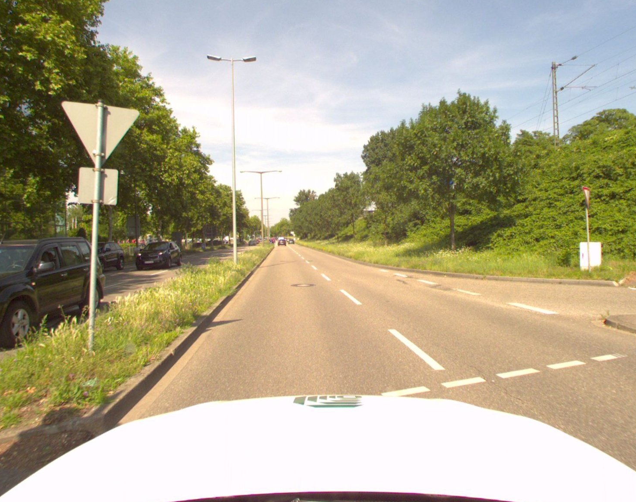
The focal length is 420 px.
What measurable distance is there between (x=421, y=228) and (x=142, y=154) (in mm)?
22861

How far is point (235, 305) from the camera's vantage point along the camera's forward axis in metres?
9.40

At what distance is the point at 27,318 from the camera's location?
659 centimetres

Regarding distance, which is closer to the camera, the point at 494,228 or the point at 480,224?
the point at 494,228

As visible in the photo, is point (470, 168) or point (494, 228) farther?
point (494, 228)

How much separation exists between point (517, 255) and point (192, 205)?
144 feet

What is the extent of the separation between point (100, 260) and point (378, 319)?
457 centimetres

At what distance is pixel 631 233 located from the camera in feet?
52.8

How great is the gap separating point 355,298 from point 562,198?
1797cm

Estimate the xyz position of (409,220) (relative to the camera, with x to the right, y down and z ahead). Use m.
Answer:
(8.84, -3.01, 40.60)

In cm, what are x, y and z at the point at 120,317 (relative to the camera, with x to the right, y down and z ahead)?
(-311, 103, 670)

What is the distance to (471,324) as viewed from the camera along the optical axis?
689cm

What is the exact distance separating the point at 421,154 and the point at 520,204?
7953 mm

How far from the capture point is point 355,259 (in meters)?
27.9

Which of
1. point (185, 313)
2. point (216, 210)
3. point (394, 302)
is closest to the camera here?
point (185, 313)

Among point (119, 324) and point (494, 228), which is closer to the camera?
point (119, 324)

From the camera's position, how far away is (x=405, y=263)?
2019cm

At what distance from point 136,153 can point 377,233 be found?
26276mm

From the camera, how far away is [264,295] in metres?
11.0

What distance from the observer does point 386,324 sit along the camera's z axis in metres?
7.12

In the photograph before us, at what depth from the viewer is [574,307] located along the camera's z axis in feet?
27.9

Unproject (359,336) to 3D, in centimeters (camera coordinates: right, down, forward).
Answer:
(61, 123, 623)

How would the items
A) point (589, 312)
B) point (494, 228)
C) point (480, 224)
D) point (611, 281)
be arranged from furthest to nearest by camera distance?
point (480, 224) → point (494, 228) → point (611, 281) → point (589, 312)
